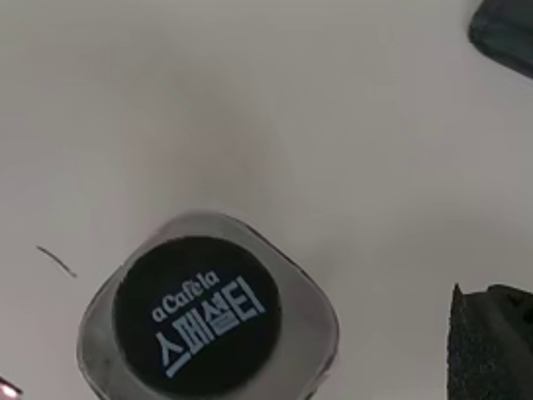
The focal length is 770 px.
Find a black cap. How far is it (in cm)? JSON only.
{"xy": [196, 306], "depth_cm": 17.4}
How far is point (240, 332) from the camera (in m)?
0.173
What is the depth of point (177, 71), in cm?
36.1
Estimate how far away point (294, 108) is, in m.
0.358
